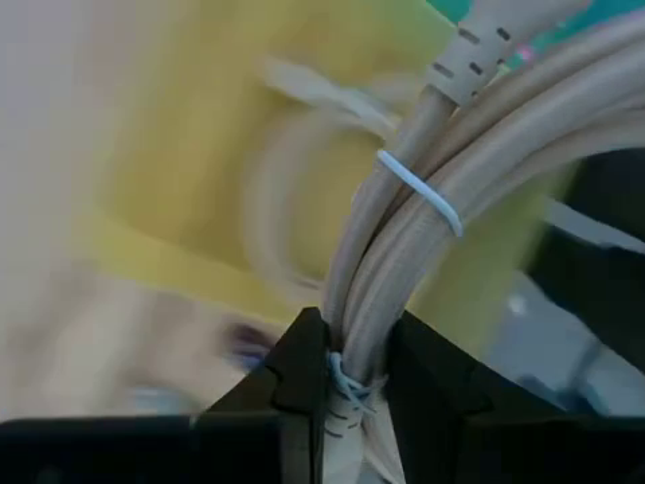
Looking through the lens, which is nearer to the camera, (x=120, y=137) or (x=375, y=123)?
(x=120, y=137)

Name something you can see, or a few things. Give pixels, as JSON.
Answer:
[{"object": "beige cable coil", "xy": [417, 256]}]

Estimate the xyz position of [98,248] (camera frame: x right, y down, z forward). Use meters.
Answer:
(-0.130, 0.004, 0.248)

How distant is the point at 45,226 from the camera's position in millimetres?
234

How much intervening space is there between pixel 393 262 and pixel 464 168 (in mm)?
21

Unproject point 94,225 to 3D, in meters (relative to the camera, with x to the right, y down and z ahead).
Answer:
(-0.130, -0.010, 0.244)

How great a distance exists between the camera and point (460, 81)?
0.07 meters

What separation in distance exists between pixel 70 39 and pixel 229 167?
0.341ft

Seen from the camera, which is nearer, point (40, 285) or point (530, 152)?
point (530, 152)

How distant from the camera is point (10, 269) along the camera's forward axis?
0.764 ft

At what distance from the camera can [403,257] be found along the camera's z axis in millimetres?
80

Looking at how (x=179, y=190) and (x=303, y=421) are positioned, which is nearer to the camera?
(x=303, y=421)

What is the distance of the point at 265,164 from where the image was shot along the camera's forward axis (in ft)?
0.90

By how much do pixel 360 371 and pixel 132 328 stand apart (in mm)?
219

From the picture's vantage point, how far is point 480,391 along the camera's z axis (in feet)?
0.21

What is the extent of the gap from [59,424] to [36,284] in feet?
0.81

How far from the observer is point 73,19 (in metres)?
0.22

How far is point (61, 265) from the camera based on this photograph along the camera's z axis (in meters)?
0.24
